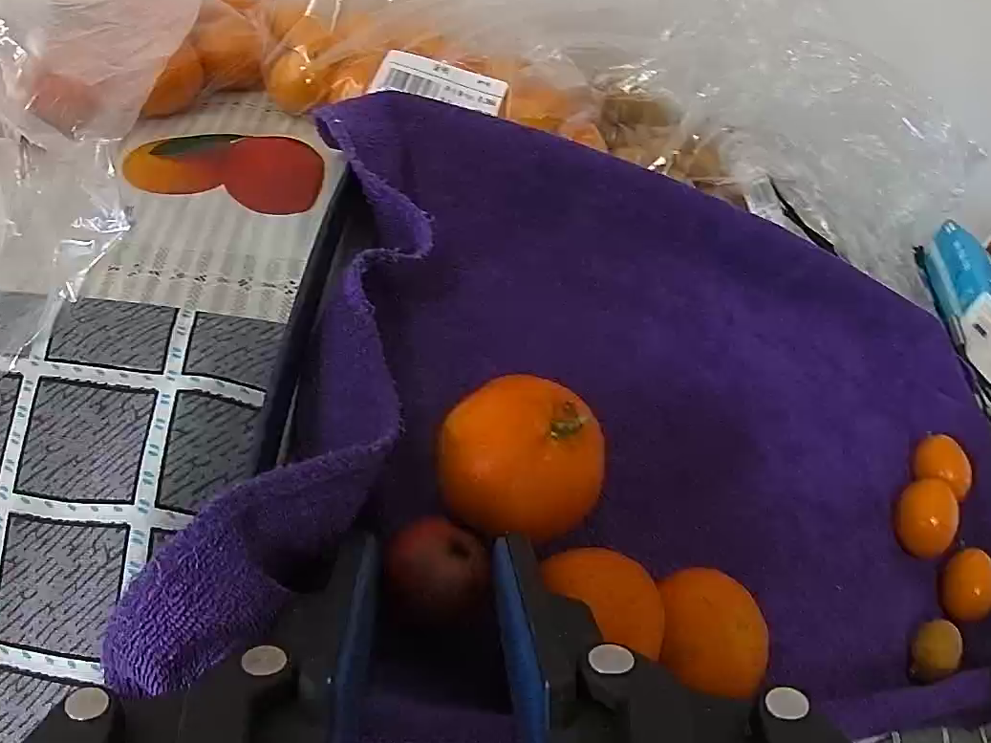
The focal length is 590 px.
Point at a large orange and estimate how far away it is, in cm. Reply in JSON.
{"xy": [521, 449], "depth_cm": 12.9}
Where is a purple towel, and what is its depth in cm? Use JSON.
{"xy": [765, 393], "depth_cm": 21.1}
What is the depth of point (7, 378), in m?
0.13
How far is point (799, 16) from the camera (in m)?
0.24
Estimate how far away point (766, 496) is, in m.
0.18
